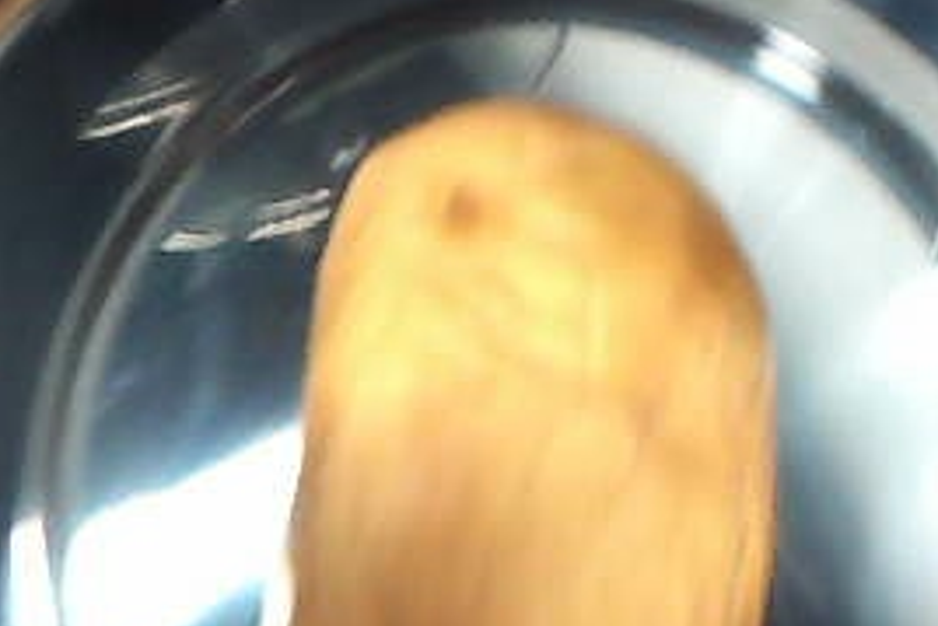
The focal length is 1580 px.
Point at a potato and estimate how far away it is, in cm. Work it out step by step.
Position in the image: (519, 543)
Edges: (288, 525), (769, 595)
Span in the image = √((769 - 288)² + (595 - 525)²) = 486 px
Actual span ≈ 4.8 cm
Distance from the camera = focal length · actual span / span in the image = 1580 · 4.8 / 486 = 15.6 cm
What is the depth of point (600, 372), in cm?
15.2
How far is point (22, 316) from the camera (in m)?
0.199
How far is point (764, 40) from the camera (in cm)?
20.3
